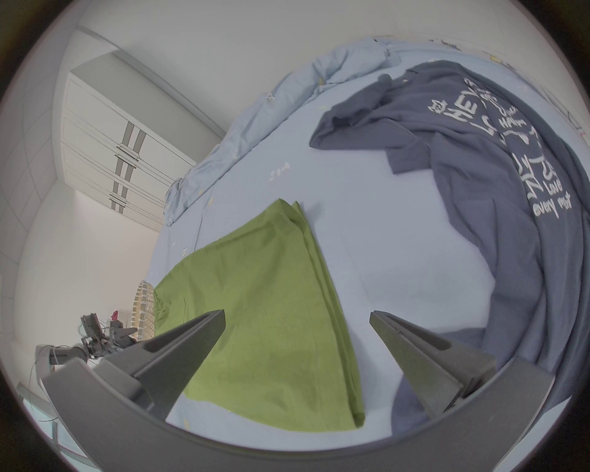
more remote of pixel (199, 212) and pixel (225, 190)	pixel (199, 212)
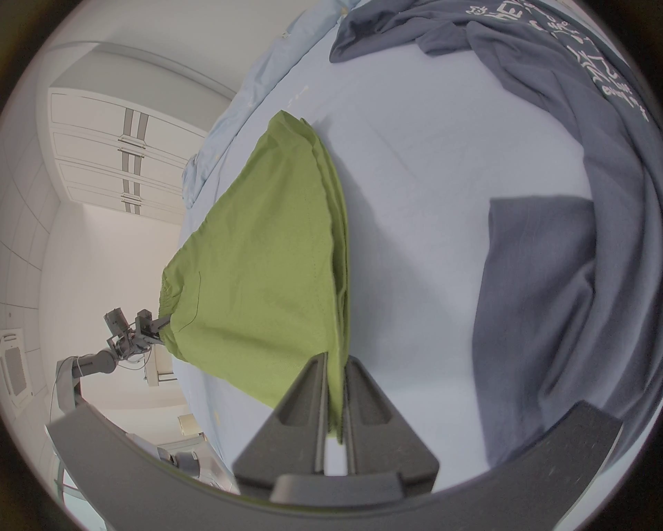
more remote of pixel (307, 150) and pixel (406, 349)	pixel (307, 150)
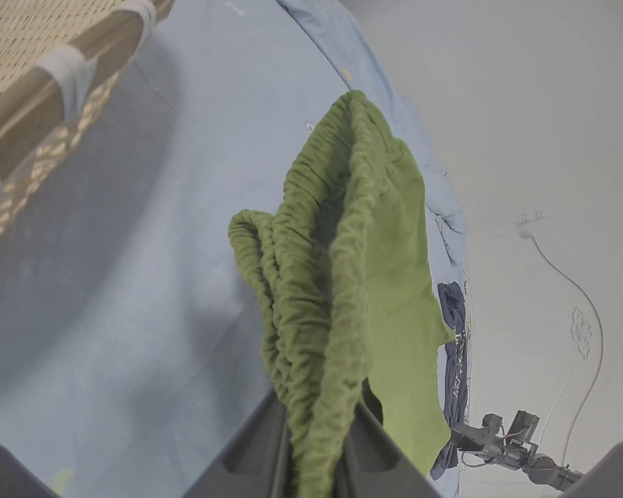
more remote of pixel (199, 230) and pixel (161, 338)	pixel (199, 230)
